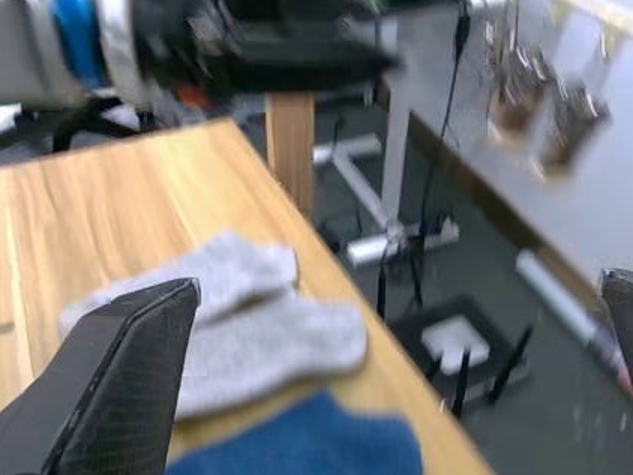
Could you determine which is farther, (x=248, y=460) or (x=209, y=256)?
(x=209, y=256)

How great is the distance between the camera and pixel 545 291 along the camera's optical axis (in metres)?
1.367

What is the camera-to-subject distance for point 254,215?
0.557m

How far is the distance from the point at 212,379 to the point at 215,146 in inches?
12.81

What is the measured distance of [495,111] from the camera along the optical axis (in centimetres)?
28.0

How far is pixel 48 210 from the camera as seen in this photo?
56.3 cm

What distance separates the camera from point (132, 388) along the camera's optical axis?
3.10 inches

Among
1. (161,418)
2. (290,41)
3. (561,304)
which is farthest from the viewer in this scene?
(561,304)

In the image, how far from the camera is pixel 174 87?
0.267 m

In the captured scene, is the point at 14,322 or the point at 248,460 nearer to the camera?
the point at 248,460

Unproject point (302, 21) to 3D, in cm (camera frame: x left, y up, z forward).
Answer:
(0.6, 10.0, 27.2)

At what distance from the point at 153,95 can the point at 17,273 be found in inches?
11.72

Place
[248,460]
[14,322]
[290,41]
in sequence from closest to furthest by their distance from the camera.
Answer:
[290,41] < [248,460] < [14,322]

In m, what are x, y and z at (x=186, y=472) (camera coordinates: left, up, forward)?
(0.074, -0.136, 0.344)

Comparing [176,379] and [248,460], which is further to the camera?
[248,460]

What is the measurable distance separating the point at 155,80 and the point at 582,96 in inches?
7.33

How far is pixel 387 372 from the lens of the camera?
414 mm

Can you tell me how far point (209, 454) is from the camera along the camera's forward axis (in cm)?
35.4

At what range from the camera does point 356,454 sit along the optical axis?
362 millimetres

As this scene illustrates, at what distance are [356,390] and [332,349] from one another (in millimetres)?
33

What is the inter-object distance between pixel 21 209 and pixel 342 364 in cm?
35.0

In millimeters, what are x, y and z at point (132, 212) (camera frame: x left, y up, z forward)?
(171, 23, 562)

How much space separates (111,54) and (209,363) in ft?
0.751
